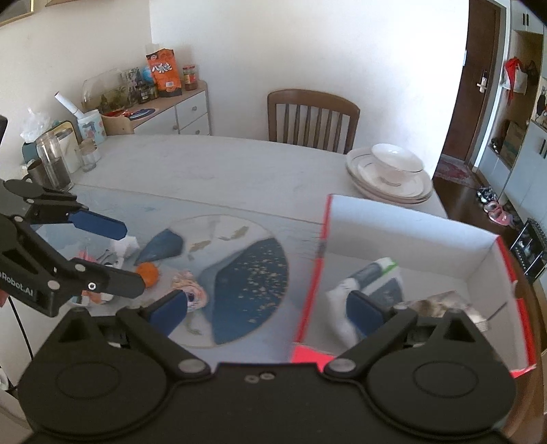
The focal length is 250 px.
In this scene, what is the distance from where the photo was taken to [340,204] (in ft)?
1.057

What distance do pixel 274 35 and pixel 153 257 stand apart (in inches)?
44.79

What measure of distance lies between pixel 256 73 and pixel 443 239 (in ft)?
3.849

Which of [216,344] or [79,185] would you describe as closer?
[216,344]

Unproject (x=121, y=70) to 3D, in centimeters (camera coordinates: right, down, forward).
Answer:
(-70.6, -78.8, 88.7)

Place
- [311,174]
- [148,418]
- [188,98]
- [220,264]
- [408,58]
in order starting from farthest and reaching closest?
[188,98] > [408,58] > [311,174] > [220,264] > [148,418]

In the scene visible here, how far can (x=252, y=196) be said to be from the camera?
0.494 metres

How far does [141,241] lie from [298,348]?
34.0 cm

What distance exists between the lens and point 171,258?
38.2 cm

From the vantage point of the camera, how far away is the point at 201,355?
27.1 centimetres

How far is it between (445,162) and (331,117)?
207.8cm

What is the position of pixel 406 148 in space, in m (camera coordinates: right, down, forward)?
(0.712, -0.441, 1.121)

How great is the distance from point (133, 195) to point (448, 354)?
0.586m

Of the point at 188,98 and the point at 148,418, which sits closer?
the point at 148,418

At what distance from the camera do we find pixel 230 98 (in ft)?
4.004

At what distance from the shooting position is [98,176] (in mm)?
582

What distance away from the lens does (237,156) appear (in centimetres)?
61.3

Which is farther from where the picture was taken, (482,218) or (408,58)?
(482,218)

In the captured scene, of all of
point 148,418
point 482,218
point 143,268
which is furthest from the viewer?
point 482,218

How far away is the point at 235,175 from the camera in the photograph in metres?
0.552

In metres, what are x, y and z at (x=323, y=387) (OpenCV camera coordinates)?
(0.012, 0.035, 0.049)

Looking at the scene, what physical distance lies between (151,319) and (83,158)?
78.1 centimetres

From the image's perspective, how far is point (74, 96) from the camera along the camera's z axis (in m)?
0.733
